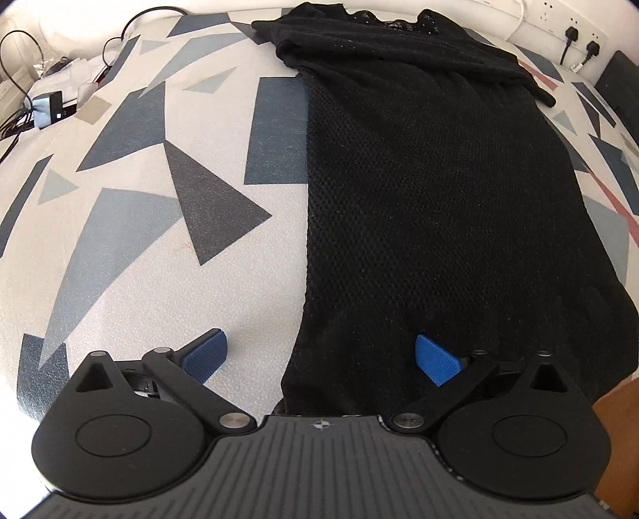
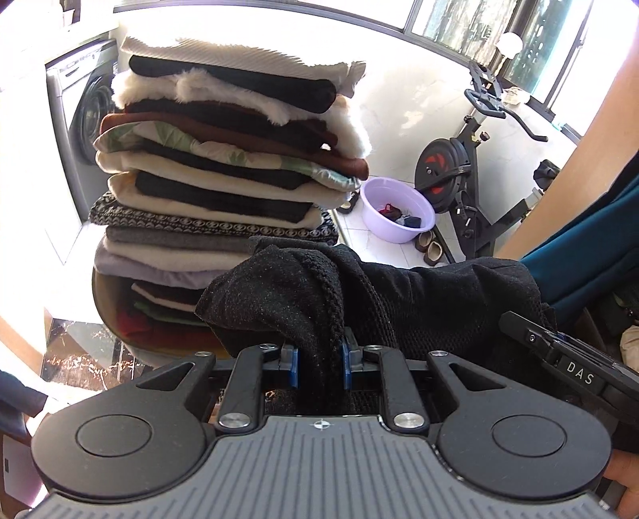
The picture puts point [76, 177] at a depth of 976 mm.
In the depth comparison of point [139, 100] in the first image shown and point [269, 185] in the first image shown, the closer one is point [269, 185] in the first image shown.
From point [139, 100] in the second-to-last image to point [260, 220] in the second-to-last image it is 242 mm.
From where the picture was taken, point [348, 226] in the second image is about 1606 mm away.
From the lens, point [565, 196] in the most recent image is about 639 mm away.
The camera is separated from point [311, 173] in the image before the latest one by 189 mm.
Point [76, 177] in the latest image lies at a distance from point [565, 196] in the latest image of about 1886 mm.
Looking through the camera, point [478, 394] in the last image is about 65 mm away.
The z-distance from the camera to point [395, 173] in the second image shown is 2045 mm.
